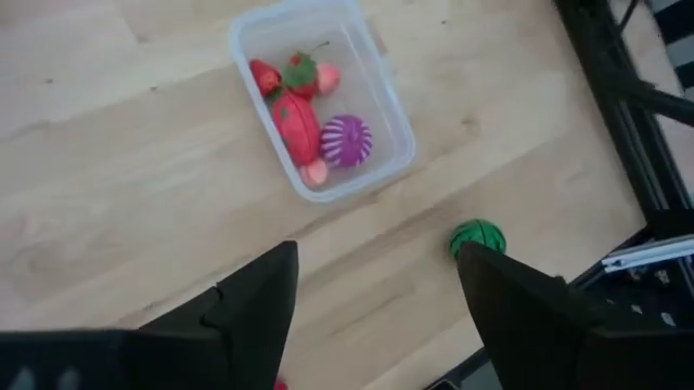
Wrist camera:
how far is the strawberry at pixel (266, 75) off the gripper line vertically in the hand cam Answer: Up: 5.2 centimetres.
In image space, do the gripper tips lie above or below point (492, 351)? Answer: Above.
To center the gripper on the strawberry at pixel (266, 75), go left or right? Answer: Left.
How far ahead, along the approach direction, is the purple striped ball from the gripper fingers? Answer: 25.6 centimetres.
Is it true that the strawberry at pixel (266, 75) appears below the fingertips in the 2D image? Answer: No.
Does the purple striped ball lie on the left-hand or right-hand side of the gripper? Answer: Left.
